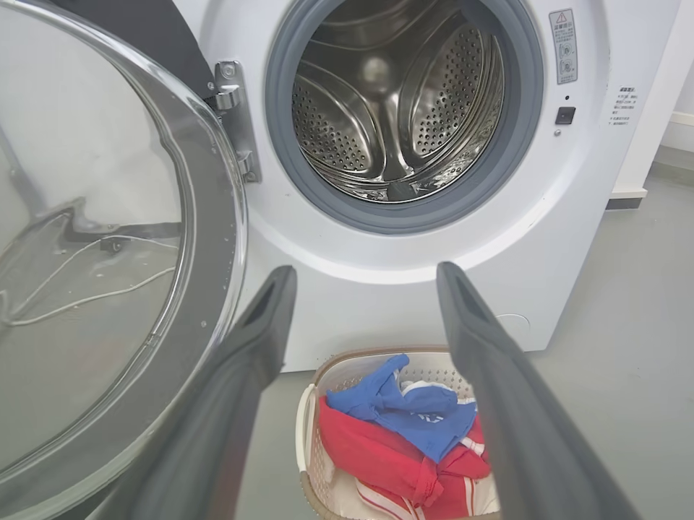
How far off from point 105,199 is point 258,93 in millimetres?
214

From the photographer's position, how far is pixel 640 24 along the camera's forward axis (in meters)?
0.342

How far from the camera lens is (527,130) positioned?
0.430 metres

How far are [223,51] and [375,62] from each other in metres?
0.424

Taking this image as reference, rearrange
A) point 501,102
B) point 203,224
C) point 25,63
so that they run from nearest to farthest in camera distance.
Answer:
point 25,63 < point 203,224 < point 501,102

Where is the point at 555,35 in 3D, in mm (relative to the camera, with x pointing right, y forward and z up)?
(235, 367, 257)

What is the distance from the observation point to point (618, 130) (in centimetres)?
41.0

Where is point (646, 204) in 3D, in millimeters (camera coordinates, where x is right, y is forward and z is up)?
(1083, 1159, 202)

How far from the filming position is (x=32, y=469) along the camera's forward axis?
0.248 metres

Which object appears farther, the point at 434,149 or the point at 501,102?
the point at 434,149

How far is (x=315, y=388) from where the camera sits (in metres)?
0.507

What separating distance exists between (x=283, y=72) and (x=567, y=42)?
327 millimetres

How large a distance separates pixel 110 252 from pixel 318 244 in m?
0.277

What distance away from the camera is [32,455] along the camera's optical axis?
249 mm

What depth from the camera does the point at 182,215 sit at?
13.06 inches

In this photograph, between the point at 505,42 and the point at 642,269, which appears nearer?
the point at 505,42

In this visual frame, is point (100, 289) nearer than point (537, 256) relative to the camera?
Yes

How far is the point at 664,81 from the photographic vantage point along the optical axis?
91.6cm

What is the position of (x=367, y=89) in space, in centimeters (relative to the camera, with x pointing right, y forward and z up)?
(4.2, 74.2, 36.4)

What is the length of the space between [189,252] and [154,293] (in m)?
0.047

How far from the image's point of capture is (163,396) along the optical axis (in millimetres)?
318

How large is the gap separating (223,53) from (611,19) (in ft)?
1.400

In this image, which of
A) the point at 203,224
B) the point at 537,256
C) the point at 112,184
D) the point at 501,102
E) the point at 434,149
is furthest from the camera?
the point at 434,149
